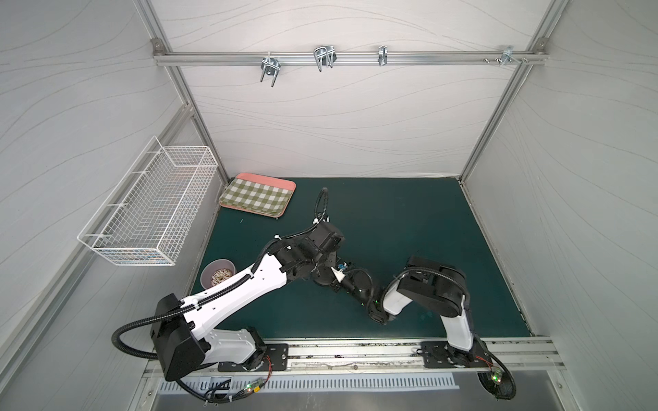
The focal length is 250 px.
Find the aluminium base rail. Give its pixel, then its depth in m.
(305, 357), 0.768 m
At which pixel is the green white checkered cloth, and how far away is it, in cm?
(249, 196), 116.2 cm
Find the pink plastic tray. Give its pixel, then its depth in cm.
(257, 179), 123.2 cm
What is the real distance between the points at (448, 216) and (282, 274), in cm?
84.5
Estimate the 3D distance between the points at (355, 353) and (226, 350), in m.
0.40
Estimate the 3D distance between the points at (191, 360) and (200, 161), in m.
0.51
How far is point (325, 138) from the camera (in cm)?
111.2
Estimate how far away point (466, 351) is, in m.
0.63
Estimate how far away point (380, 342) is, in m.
0.79
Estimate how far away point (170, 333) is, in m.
0.39
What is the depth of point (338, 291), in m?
0.82
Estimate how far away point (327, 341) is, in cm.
78.4
